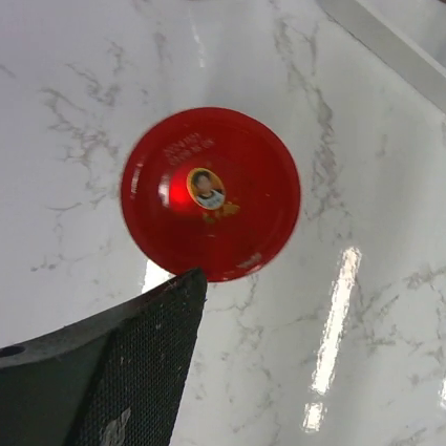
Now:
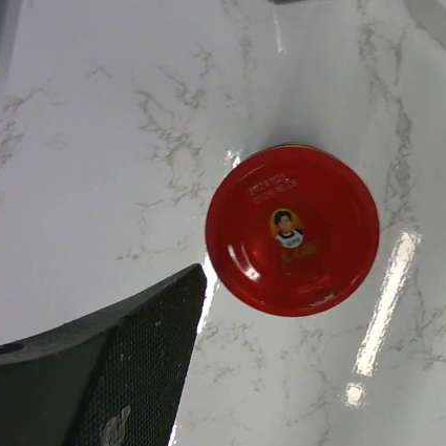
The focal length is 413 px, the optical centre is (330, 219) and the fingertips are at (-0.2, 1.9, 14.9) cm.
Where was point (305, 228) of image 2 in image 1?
[225, 188]
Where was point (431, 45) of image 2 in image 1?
[344, 37]
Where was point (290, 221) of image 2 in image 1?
[209, 181]
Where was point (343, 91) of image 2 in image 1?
[263, 83]
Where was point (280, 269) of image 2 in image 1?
[202, 231]
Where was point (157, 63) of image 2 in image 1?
[66, 60]
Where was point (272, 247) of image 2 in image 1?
[192, 209]
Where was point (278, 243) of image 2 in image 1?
[198, 205]
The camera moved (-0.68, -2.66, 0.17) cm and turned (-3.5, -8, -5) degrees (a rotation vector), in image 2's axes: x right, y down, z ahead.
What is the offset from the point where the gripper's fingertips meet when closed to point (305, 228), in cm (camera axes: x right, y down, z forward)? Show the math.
In image 1: (225, 188)
Lens distortion: small
Without the rotation = (225, 188) rotated by (3.5, 8, 5) degrees = (288, 157)
Disparity in y = 157 - 228 = -71 px
Pixels from centre = 157 - 219 = -62 px
Depth = (focal length * move down - pixels from centre * move ahead) / disparity = (413 * (-2.66) - (-62) * 0.17) / (-71) = (-1098.58 - (-10.54)) / (-71) = -1088.04 / (-71) = 15.3 cm
Right of the camera = (x - centre x) * depth / focal length = (305 - 330) * 15.3 / 413 = -0.9 cm
Down from the camera = (y - centre y) * depth / focal length = (228 - 219) * 15.3 / 413 = 0.3 cm
From the fingertips = (right, down, depth) - fingertips = (-0.9, 0.3, 15.3) - (-0.2, 1.9, 14.9) = (-0.7, -1.6, 0.4) cm
Between the fingers? maybe
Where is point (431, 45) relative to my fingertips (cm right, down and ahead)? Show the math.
In image 1: (344, 37)
Lens distortion: small
Without the rotation = (344, 37) rotated by (3.5, 8, 5) degrees = (421, 7)
Disparity in y = 7 - 45 = -38 px
Pixels from centre = 7 - 219 = -212 px
Depth = (focal length * move down - pixels from centre * move ahead) / disparity = (413 * (-2.66) - (-212) * 0.17) / (-38) = (-1098.58 - (-36.04)) / (-38) = -1062.54 / (-38) = 28.0 cm
Right of the camera ≈ 6.9 cm
Down from the camera ≈ -11.9 cm
From the fingertips = (right, down, depth) - fingertips = (6.9, -11.9, 28.0) - (-0.2, 1.9, 14.9) = (7.1, -13.8, 13.1) cm
Between the fingers? no
